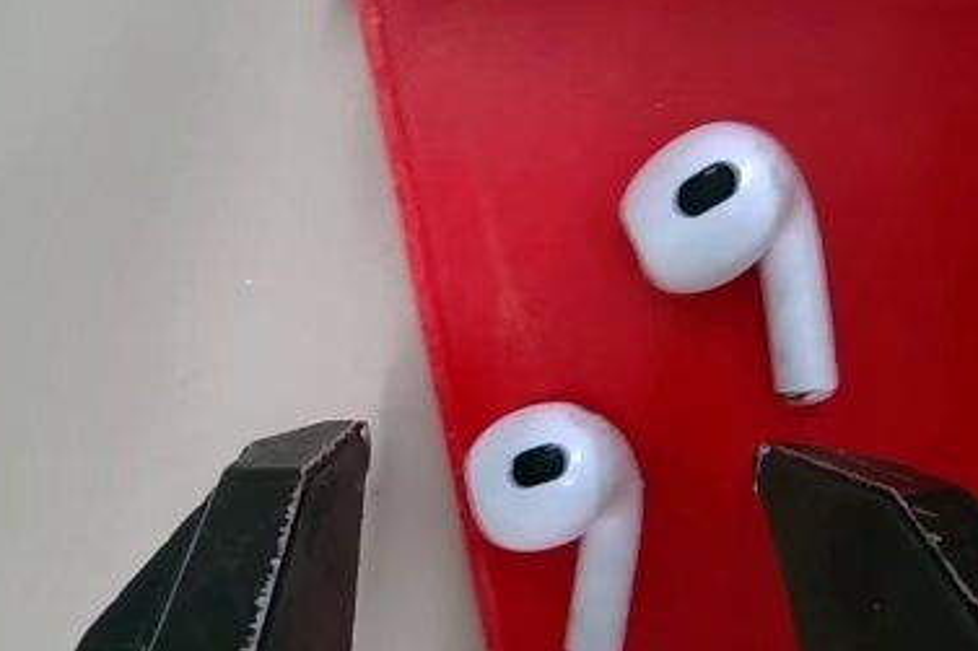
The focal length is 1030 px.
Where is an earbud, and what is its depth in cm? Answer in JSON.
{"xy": [714, 208], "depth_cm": 9.8}
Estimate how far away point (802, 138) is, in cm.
10.6
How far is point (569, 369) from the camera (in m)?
0.11
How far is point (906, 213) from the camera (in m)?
0.11
